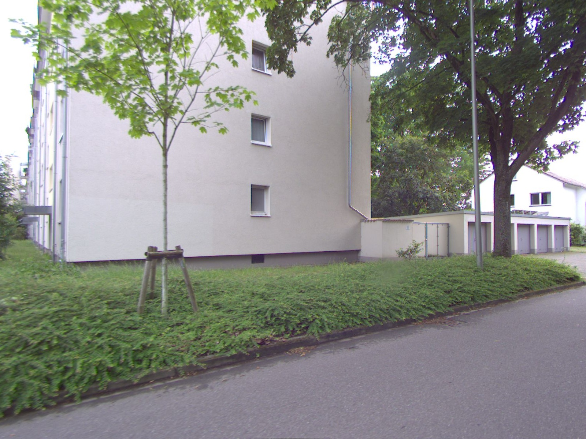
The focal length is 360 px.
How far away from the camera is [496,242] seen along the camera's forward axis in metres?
11.7

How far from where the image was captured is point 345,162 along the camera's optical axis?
17.1 m

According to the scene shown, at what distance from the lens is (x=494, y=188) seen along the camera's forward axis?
11873 mm

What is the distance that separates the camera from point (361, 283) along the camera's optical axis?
22.7 ft

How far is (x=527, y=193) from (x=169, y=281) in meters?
43.9

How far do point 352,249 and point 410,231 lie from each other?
3.05 metres

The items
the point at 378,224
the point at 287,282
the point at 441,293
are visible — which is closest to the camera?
the point at 287,282

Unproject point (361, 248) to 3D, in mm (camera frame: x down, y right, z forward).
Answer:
(1361, 3303, 17453)

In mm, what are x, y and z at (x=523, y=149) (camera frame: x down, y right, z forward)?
(-2103, 7199, 11275)

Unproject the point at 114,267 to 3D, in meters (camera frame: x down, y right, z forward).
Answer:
(1.30, -4.99, 10.07)

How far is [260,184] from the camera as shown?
47.6 feet

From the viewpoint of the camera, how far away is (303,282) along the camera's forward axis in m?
6.42

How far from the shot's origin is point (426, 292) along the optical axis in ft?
22.8

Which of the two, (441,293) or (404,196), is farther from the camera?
(404,196)

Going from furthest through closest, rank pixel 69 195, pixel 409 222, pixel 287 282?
pixel 409 222
pixel 69 195
pixel 287 282

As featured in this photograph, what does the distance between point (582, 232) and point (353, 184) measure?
32.1 meters

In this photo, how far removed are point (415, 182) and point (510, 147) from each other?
14484 mm

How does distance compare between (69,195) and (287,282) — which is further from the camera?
(69,195)

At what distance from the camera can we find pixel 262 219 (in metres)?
14.2

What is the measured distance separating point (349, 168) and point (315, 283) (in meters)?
11.7

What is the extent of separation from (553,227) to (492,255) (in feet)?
67.4

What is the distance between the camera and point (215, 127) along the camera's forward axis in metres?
4.92

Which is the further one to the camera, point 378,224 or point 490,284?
point 378,224
